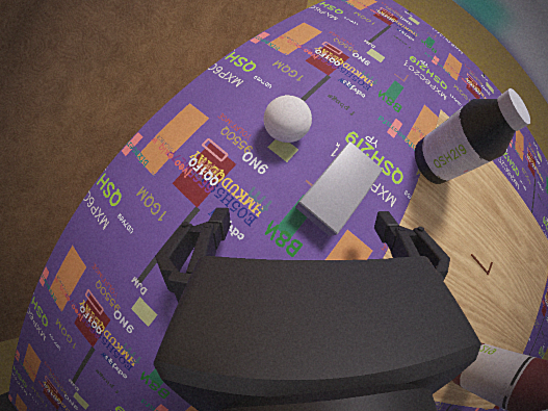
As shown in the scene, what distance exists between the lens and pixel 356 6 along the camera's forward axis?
253 millimetres

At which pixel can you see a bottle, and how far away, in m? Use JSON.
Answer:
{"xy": [471, 137], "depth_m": 0.123}

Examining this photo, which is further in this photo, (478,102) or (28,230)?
(28,230)

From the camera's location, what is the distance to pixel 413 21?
0.260m

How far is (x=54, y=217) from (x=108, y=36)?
0.302m

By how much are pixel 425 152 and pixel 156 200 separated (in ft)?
0.827

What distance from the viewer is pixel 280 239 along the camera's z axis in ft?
0.593

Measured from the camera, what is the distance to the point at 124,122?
0.302m

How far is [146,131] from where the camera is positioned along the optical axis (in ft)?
0.636

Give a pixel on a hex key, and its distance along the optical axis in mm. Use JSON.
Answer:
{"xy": [480, 264], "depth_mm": 179}

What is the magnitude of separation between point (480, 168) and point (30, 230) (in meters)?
0.675

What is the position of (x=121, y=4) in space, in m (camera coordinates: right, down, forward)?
(-0.184, -0.229, 0.150)

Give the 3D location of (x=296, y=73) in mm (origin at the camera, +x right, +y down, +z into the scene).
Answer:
(23, -140, 214)

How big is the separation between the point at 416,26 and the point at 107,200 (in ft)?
1.695

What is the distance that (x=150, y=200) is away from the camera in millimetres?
182

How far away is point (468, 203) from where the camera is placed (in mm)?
195

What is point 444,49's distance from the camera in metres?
0.251

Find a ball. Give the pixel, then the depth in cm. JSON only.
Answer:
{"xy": [287, 119], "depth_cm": 16.1}

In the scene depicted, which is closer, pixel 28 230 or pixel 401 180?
pixel 401 180

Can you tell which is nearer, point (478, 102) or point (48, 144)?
point (478, 102)

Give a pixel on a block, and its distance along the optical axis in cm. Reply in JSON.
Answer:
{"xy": [339, 189], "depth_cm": 16.8}
